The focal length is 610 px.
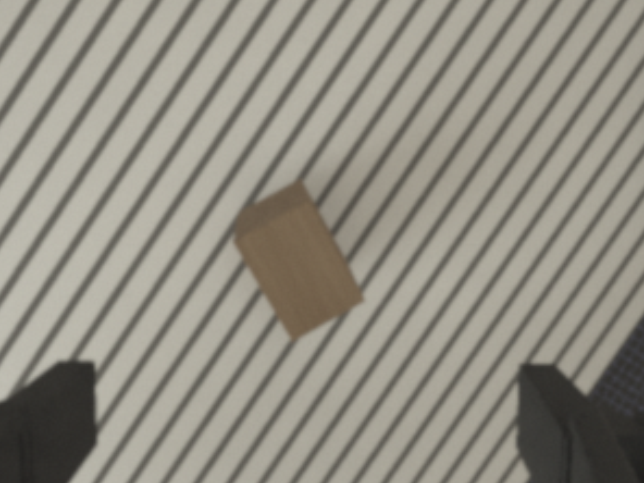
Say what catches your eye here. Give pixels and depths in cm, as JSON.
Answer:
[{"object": "block", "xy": [296, 259], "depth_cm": 32.6}]

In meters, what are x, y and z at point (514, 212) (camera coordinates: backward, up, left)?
(-0.406, 0.020, -0.130)

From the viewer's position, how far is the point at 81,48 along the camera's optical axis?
354 mm

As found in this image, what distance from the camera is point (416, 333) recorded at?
423 millimetres

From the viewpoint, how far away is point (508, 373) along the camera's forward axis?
0.44 meters

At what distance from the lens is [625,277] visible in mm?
427

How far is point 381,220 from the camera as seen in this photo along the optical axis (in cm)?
39.9

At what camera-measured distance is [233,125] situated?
374 mm

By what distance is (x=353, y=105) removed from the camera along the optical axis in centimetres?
37.7

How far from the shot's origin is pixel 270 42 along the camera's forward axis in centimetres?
36.2
